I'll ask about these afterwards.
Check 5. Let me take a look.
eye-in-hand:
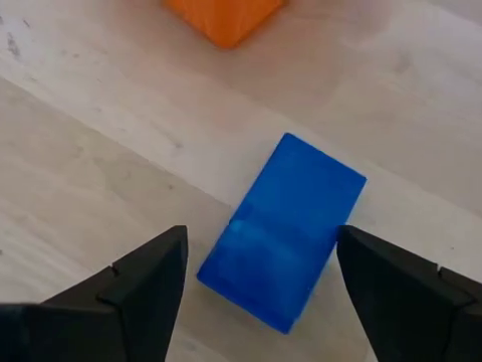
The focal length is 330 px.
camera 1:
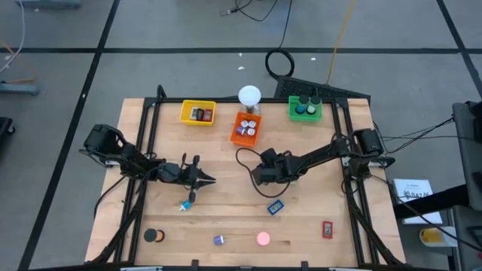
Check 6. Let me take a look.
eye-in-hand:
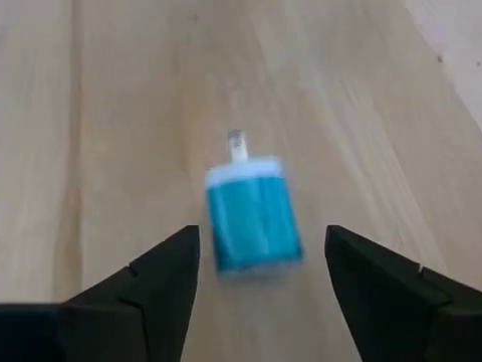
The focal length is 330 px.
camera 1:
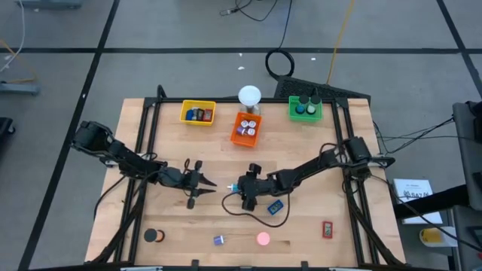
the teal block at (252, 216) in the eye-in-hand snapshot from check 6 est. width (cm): 2.7
